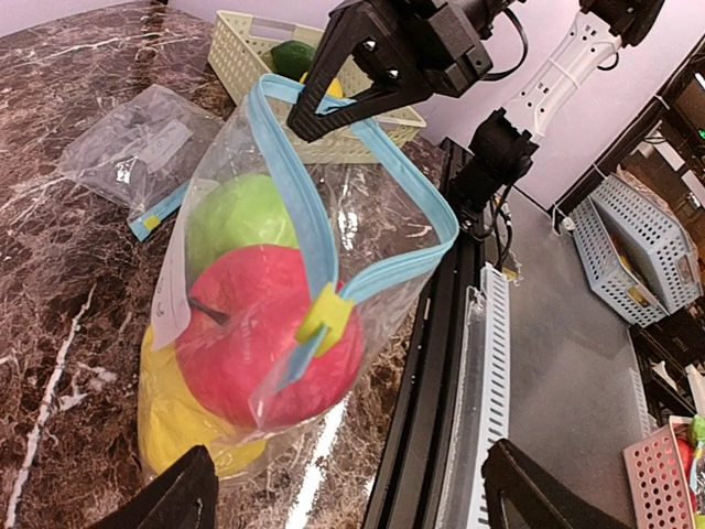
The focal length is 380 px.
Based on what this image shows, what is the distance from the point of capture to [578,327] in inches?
19.75

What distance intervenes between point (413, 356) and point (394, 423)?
0.231ft

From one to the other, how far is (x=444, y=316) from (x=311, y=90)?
0.875ft

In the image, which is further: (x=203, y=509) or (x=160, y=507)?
(x=203, y=509)

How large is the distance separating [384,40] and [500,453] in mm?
191

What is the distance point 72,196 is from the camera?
26.0 centimetres

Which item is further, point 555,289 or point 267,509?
point 555,289

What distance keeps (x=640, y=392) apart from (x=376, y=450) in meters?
0.553

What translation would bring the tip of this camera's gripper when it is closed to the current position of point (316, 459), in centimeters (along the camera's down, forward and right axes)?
(7.5, 13.9, -2.0)

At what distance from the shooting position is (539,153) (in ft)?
2.227

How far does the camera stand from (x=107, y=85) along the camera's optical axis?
14.36 inches

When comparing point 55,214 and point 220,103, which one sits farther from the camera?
point 220,103

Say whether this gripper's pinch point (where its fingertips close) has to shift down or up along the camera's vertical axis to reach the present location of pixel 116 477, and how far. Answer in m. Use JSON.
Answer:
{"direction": "down", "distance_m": 0.067}

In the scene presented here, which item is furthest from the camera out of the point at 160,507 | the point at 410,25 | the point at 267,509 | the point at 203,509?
the point at 267,509

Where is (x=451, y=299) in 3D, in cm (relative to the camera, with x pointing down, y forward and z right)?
(3.7, 40.7, 12.0)

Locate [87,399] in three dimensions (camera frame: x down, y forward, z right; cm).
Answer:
(8.1, 18.4, -15.6)

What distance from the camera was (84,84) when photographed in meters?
0.348

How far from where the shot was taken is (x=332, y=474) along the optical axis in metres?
0.228

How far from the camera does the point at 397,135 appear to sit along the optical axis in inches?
18.08

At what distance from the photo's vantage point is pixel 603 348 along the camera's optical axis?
504 mm

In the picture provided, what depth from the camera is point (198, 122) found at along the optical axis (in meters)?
0.368

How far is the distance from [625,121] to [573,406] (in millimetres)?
564

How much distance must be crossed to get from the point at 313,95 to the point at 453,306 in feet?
0.943

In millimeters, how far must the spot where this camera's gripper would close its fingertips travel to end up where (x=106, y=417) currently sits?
176

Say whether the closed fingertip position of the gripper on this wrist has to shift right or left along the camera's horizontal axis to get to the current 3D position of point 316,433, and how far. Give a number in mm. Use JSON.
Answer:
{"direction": "left", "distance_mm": 21}

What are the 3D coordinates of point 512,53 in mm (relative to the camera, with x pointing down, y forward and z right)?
(-396, 580, 317)

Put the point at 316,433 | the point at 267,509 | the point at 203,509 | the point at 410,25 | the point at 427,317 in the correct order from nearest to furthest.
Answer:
the point at 203,509
the point at 410,25
the point at 267,509
the point at 316,433
the point at 427,317
